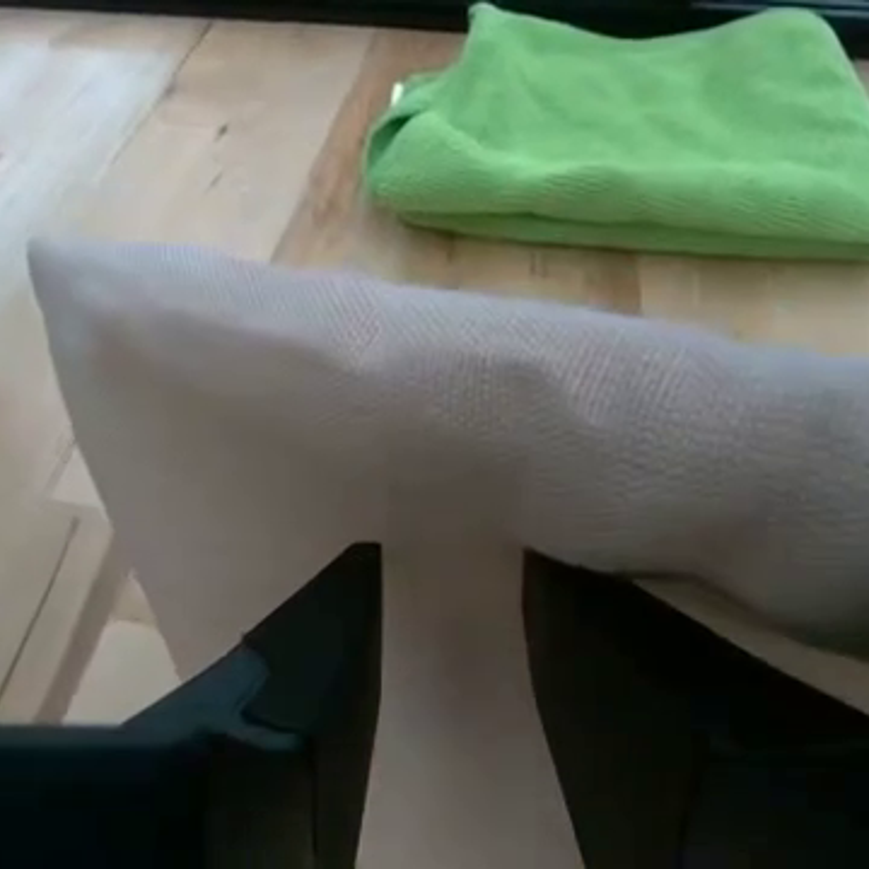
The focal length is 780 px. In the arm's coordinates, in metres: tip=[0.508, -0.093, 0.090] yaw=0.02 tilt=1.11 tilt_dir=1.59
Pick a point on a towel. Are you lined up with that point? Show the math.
Towel: pixel (575, 459)
Spot straight below the gripper: (460, 578)
Offset right in the image ≈ 0.010 m
Offset up in the image ≈ -0.005 m, after correcting for the viewing angle (in raw pixels, the point is above the landing spot)
Image right, in the arm's axes = (cos(yaw), sin(yaw)) = (cos(0.02), sin(0.02)) = (1.000, 0.020)
Image up, in the arm's axes = (-sin(yaw), cos(yaw)) = (-0.020, 1.000)
Move = offset right × image right + offset up × image up = 0.010 × (1.000, 0.020) + (-0.005) × (-0.020, 1.000) = (0.010, -0.005) m
Target = tip + move = (0.508, -0.093) + (0.010, -0.005) = (0.518, -0.098) m
Distance to move = √(0.010² + (-0.005)²) = 0.011 m
Lined up (within 0.02 m)? 0.011 < 0.02, so yes
